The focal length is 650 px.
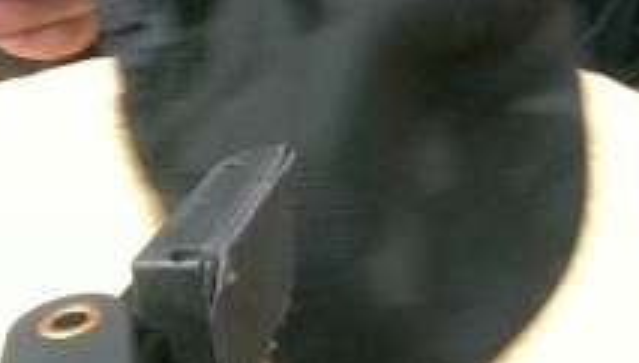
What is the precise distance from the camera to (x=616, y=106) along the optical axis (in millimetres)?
602

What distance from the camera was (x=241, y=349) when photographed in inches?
3.11

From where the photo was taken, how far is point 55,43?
0.823 ft

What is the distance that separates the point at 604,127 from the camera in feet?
1.873

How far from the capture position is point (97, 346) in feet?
0.210

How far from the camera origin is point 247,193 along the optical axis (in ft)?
0.278

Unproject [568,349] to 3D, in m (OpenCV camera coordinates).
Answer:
(0.147, 0.099, 0.371)

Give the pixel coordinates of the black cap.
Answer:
[379,106]

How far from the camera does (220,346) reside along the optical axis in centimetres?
7.3

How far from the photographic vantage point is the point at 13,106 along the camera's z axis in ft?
1.936

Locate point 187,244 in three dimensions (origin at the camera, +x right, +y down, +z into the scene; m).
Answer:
(-0.014, 0.007, 0.073)
